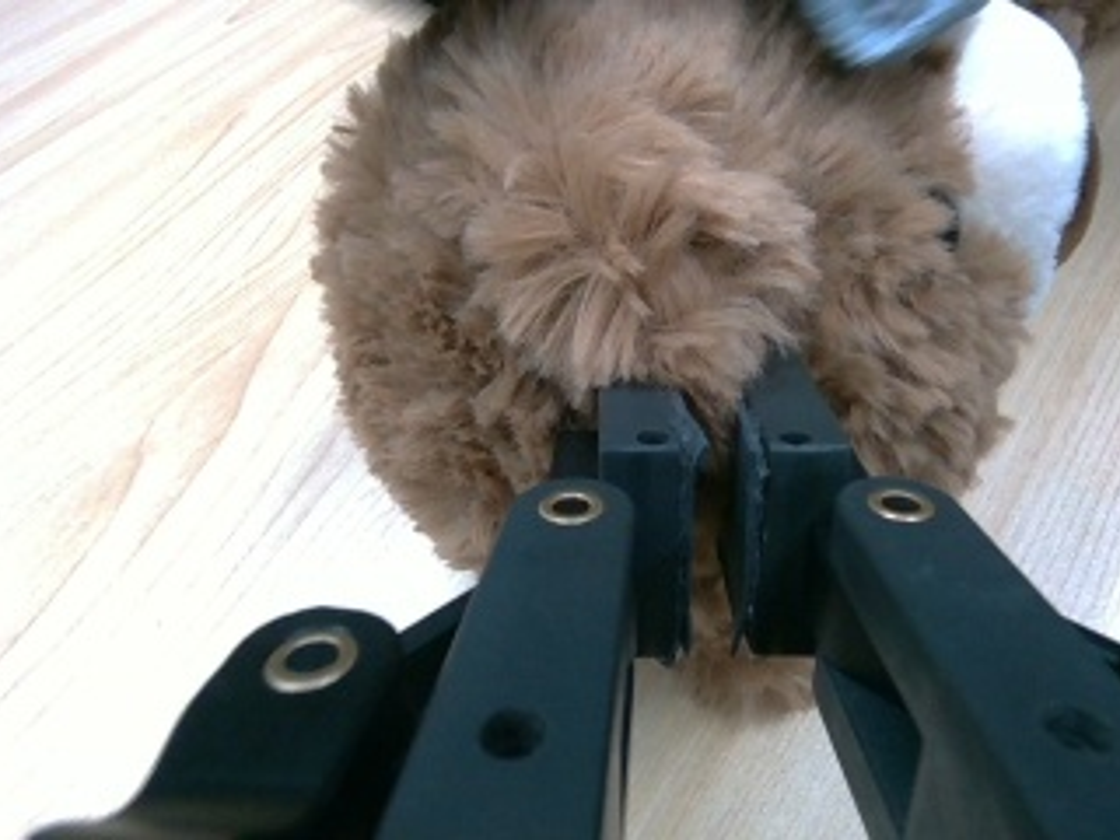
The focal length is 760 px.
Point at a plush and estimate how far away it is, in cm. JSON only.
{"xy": [642, 201], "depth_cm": 9.6}
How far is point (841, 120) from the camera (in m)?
0.105
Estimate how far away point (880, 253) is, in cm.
10.4
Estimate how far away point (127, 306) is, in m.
0.238
